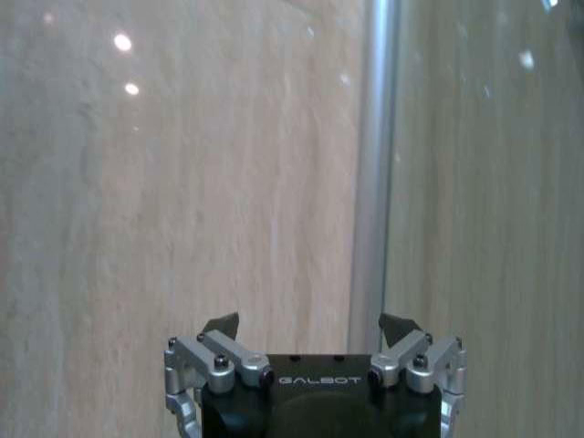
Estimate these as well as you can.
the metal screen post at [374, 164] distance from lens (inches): 16.4
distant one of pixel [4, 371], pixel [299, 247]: pixel [299, 247]
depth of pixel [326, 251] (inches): 15.8
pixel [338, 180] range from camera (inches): 16.2
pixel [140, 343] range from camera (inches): 12.1
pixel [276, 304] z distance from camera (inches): 14.6
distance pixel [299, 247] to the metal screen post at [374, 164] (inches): 5.5
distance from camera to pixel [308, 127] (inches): 15.4
